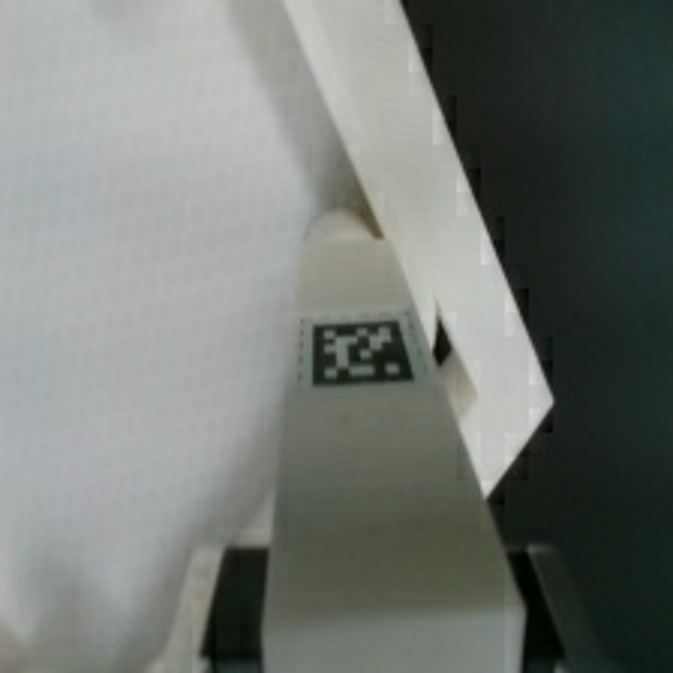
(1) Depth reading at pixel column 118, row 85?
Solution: Approximately 16.6 cm
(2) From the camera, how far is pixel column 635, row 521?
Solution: Approximately 21.8 cm
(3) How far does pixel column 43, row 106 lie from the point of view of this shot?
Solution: Approximately 16.5 cm
